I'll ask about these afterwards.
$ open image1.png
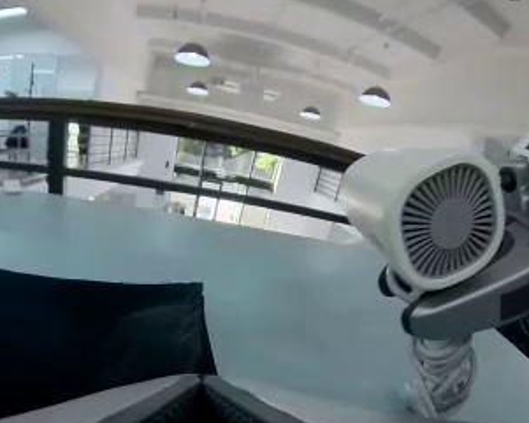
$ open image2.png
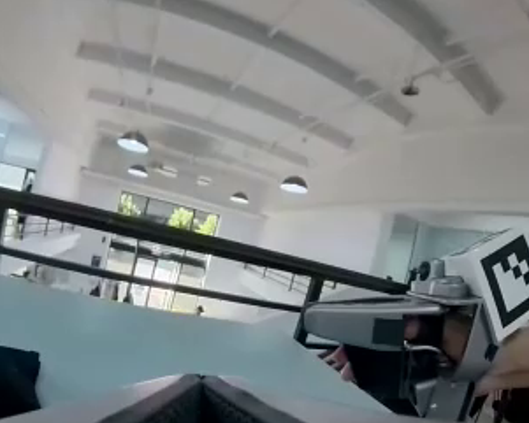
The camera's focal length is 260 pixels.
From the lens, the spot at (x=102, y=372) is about 34.4 cm away.
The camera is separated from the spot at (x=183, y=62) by 421.0 cm.
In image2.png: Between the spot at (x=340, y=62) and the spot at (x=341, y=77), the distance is 25.0 cm.
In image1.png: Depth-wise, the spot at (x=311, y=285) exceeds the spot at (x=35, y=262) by 19.8 cm.
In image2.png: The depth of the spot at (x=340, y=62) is 380.3 cm.
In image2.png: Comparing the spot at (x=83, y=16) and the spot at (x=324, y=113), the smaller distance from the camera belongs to the spot at (x=83, y=16).
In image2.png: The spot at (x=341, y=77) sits 398.2 cm from the camera.
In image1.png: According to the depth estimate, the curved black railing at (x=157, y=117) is 75.8 cm from the camera.
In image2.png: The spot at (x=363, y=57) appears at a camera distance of 354.0 cm.
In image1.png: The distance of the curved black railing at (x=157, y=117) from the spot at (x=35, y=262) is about 60.8 cm.
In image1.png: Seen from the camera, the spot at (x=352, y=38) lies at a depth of 469.6 cm.
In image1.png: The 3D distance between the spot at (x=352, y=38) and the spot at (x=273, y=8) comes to 154.5 cm.
